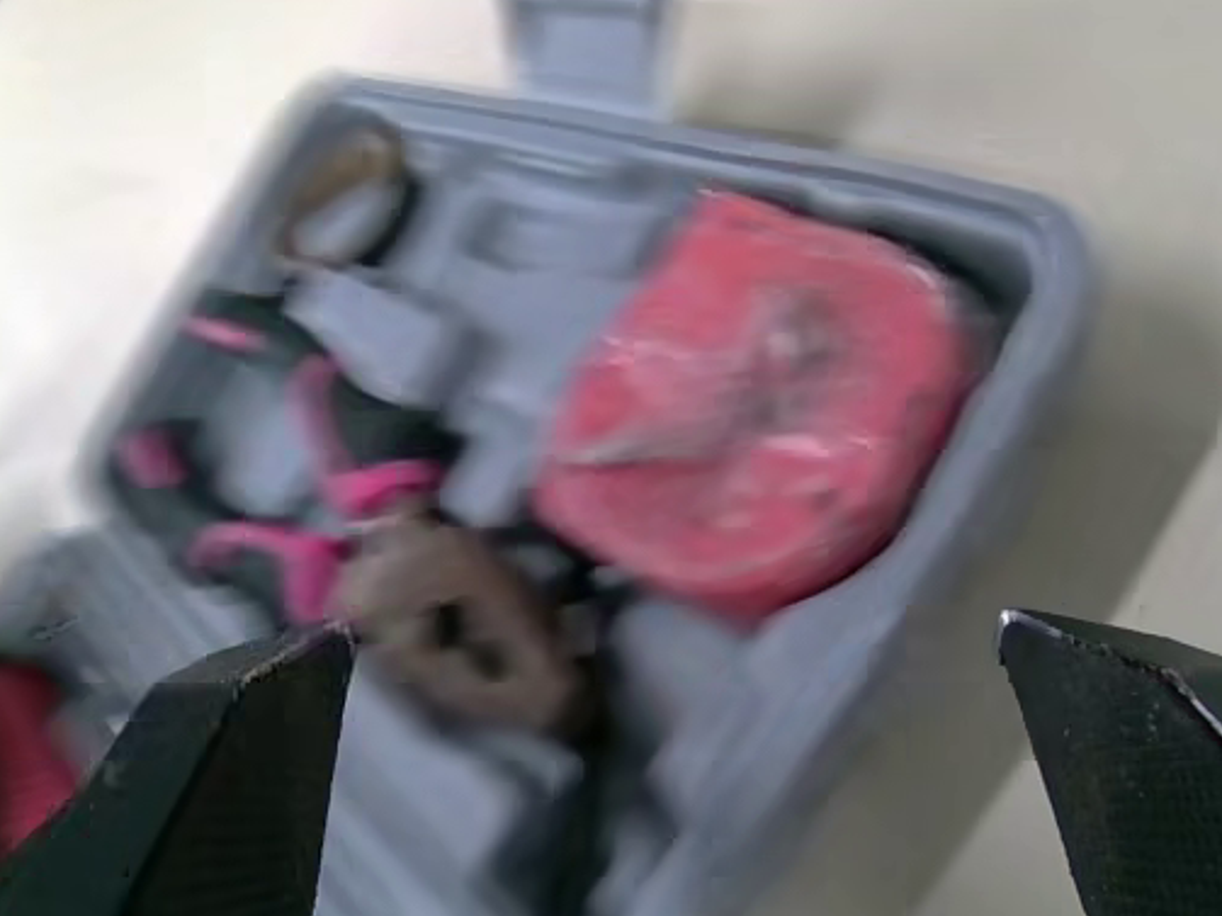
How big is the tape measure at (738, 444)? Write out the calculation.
Real size ≈ 5.7 cm
Opposite edges: (659, 592), (855, 231)
Apparent size = √((855 - 659)² + (592 - 231)²) = 411 px
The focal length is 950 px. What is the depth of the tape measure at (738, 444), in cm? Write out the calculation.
Distance from the camera = focal length × real size / apparent size = 950 × 5.7 / 411 = 13.2 cm
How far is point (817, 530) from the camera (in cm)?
11.6
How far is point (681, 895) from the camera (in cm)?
11.7
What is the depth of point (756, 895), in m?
0.114
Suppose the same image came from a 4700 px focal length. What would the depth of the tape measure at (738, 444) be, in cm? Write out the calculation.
Distance from the camera = focal length × real size / apparent size = 4700 × 5.7 / 411 = 65.2 cm
